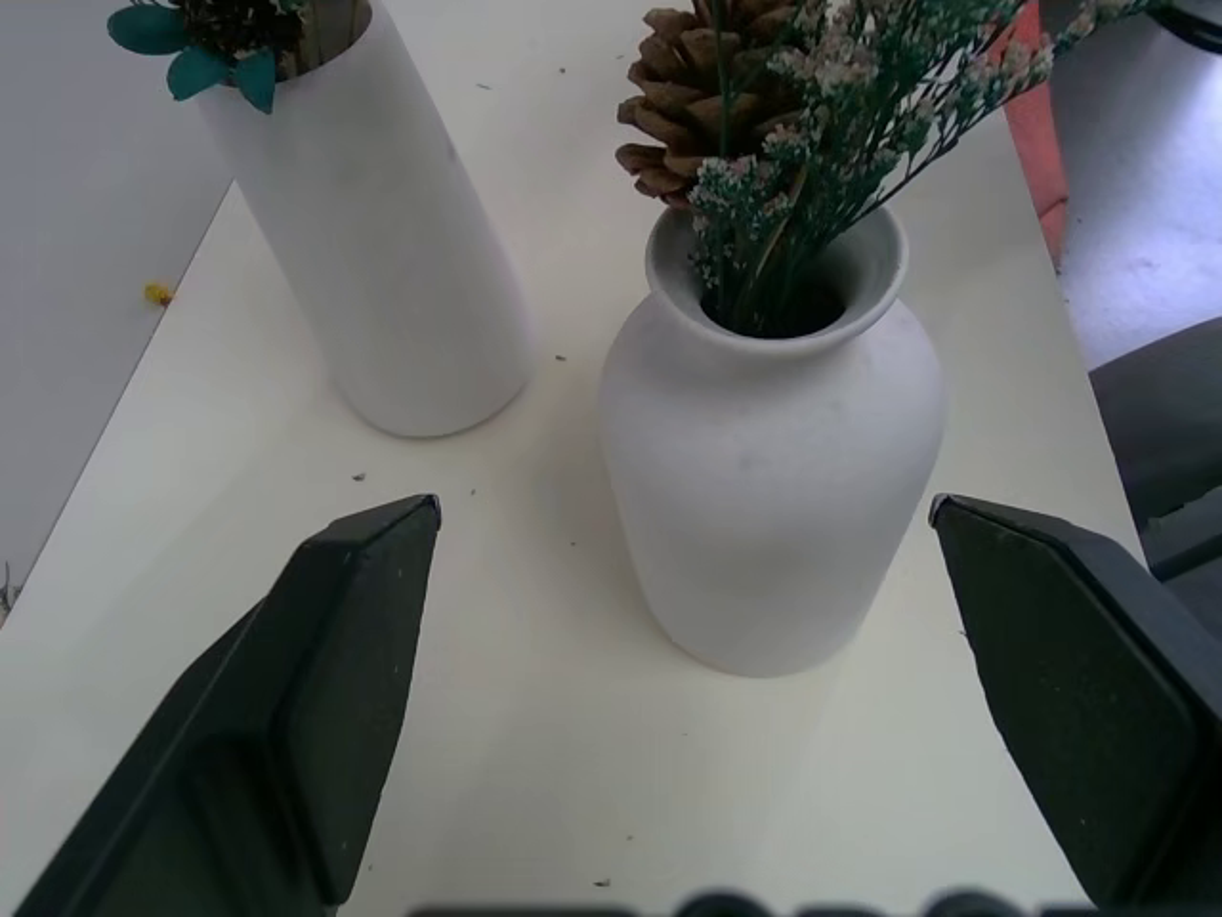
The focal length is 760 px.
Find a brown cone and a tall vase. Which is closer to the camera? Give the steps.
Brown cone: pixel (676, 109), depth ≈ 12.0 cm
Tall vase: pixel (770, 463), depth ≈ 14.2 cm
Compare the depths: 12.0 < 14.2
Closer: brown cone
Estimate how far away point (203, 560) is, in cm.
28.1
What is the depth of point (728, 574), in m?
0.169
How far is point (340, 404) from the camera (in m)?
0.310
